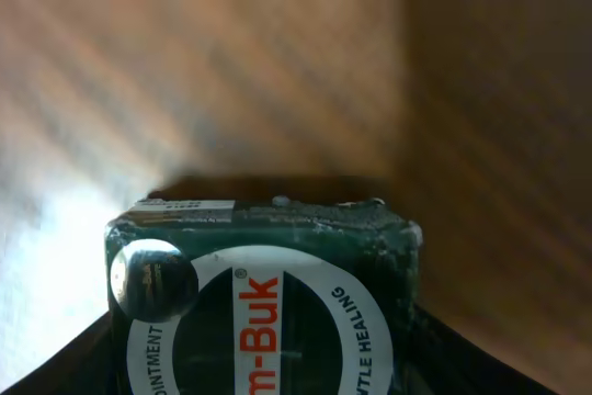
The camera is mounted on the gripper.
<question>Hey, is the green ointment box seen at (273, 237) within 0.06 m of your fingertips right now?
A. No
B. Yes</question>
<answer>B</answer>
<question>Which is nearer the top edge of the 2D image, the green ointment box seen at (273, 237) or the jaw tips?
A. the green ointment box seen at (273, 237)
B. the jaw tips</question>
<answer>A</answer>
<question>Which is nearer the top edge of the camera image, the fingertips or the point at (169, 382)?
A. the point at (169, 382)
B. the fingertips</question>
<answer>B</answer>
